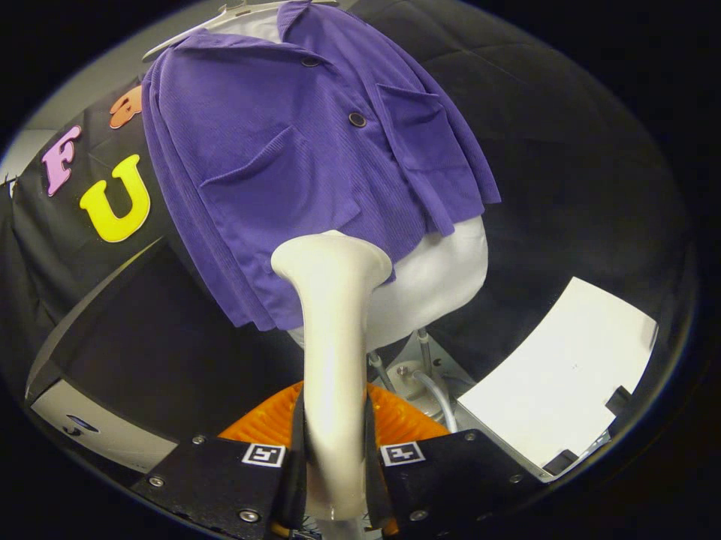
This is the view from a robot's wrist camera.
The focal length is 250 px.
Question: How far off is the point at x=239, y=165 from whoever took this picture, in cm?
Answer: 20.9

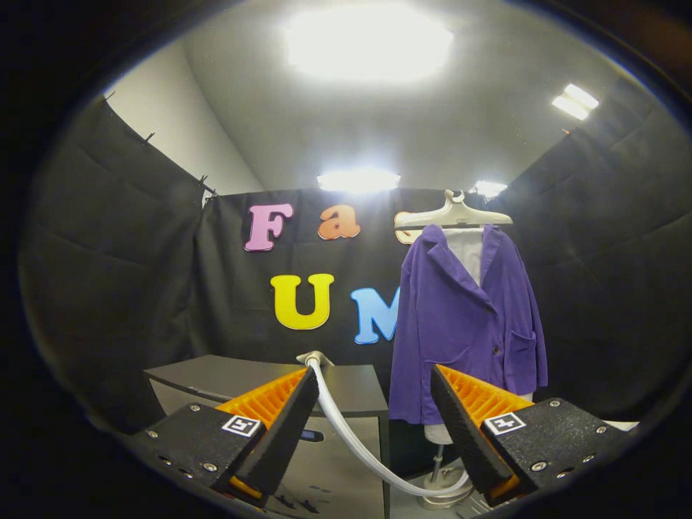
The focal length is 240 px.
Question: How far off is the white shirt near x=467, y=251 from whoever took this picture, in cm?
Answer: 58.3

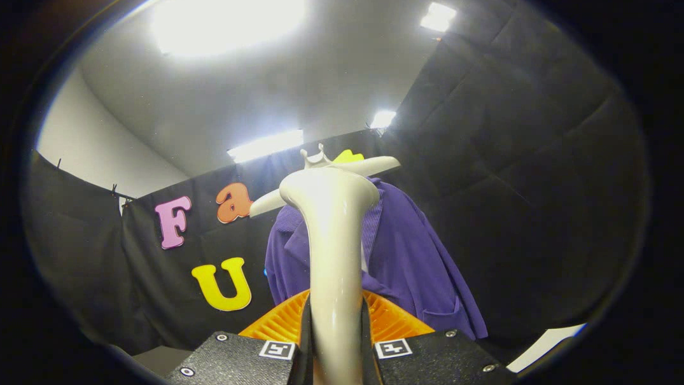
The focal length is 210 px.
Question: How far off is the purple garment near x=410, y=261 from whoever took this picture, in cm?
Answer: 37.1

